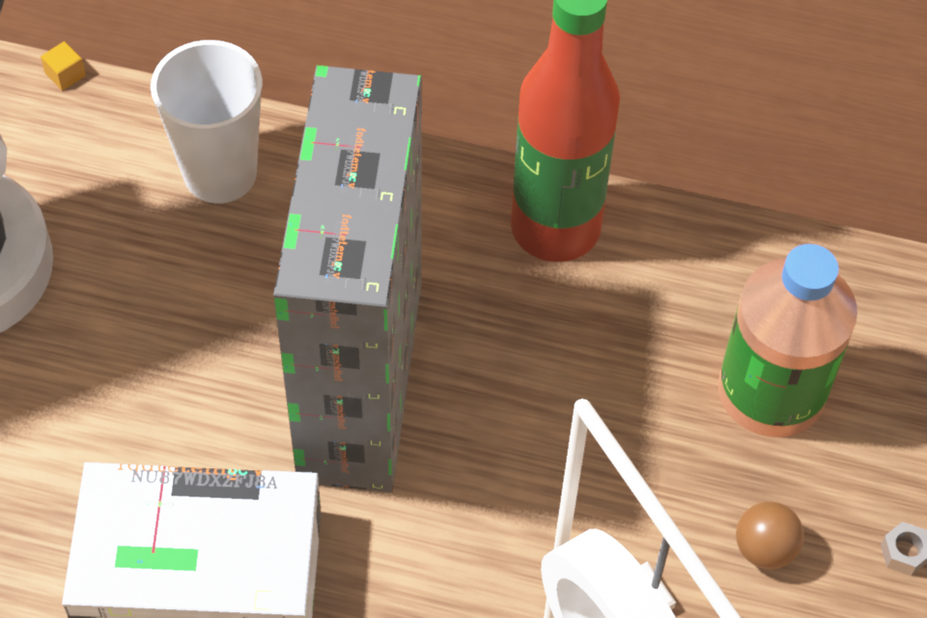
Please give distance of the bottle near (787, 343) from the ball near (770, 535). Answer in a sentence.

In the real scene, the bottle near (787, 343) and the ball near (770, 535) are separated by 11.3 centimetres, point to point.

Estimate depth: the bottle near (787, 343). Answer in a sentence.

The camera is separated from the bottle near (787, 343) by 111.7 centimetres.

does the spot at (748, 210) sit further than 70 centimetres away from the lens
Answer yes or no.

yes

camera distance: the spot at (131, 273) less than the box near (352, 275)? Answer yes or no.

no

